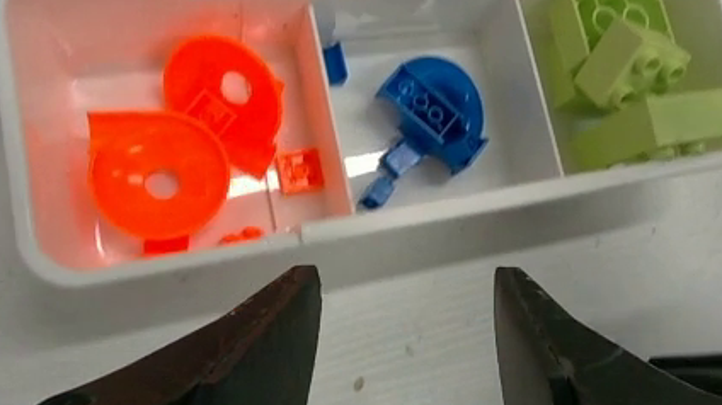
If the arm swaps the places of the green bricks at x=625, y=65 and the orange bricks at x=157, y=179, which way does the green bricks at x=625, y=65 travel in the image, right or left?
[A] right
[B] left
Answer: B
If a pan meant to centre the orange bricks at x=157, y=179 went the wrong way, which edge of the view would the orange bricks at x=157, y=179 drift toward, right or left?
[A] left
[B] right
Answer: A
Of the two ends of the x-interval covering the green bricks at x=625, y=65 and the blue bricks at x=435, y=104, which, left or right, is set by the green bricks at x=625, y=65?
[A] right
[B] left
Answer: A
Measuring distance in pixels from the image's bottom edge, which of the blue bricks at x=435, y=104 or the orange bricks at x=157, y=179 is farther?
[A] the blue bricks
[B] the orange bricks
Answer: A
